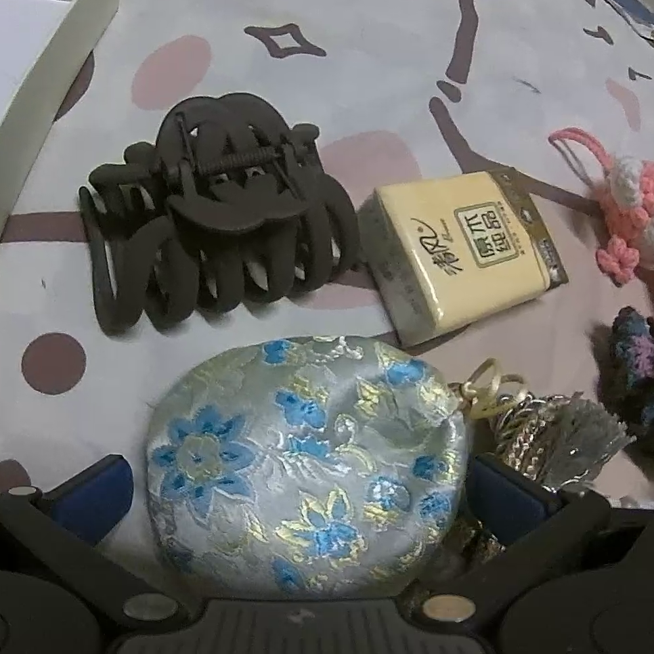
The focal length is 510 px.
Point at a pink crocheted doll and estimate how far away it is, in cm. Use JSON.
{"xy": [644, 201], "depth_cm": 20.3}
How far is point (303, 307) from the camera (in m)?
0.171
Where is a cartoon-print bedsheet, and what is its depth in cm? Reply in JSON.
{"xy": [415, 21], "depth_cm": 22.5}
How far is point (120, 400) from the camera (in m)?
0.148
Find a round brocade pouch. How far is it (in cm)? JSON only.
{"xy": [306, 467], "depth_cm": 12.3}
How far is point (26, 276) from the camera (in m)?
0.150
